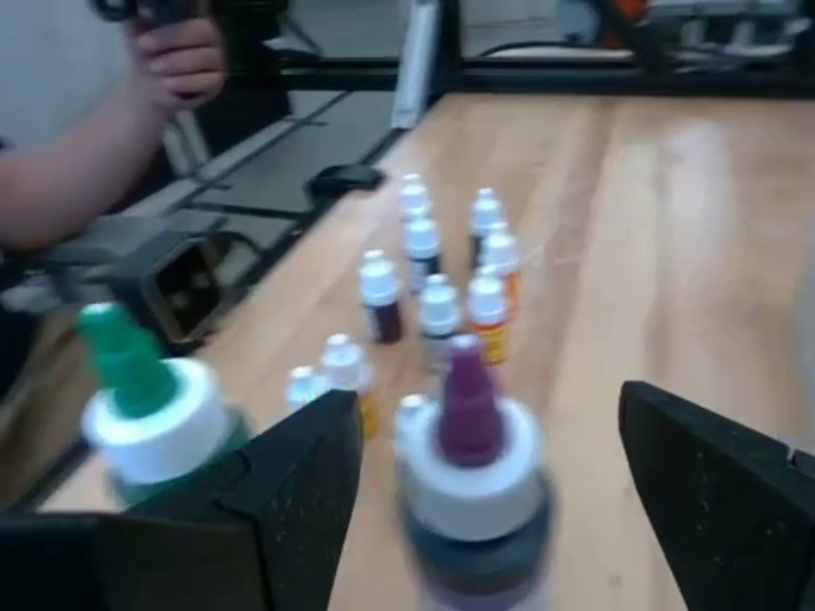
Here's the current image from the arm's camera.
Prompt: Which way and how far, on each of its three axes, should the hand travel to reach the purple-topped bottle at (469, 459)?
Response: 0.2 inches to the left, then 0.6 inches down, then 0.1 inches forward

